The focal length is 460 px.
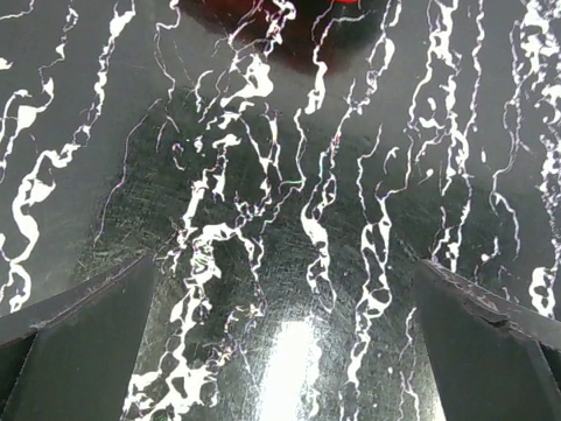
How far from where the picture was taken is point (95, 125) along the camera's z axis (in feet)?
1.195

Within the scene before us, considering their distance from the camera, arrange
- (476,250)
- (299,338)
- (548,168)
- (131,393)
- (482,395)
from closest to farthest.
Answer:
(482,395) < (131,393) < (299,338) < (476,250) < (548,168)

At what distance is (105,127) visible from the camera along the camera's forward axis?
0.366m

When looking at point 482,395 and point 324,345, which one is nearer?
point 482,395

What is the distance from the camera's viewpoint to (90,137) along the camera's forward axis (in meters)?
0.362

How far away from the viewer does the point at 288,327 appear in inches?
14.10

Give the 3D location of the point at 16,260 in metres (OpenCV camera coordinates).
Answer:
(-0.193, 0.037, 0.334)

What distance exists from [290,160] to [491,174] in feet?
0.626

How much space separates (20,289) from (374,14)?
0.386 m

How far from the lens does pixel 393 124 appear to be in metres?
0.412

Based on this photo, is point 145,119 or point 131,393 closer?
point 131,393

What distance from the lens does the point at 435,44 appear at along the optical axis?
17.28 inches

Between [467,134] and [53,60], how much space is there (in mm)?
367

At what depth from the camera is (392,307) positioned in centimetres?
37.6

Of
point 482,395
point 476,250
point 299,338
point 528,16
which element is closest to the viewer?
point 482,395

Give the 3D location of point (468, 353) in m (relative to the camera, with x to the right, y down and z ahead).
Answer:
(0.045, 0.034, 0.107)

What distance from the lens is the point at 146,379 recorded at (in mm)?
332

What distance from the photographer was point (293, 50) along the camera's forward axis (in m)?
0.410

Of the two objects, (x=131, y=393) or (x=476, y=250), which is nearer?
(x=131, y=393)

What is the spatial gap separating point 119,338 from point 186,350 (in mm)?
232

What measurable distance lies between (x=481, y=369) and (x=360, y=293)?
27.7cm

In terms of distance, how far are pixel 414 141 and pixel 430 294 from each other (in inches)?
11.82

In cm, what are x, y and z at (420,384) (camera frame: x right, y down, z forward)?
(11.4, 14.2, 36.7)
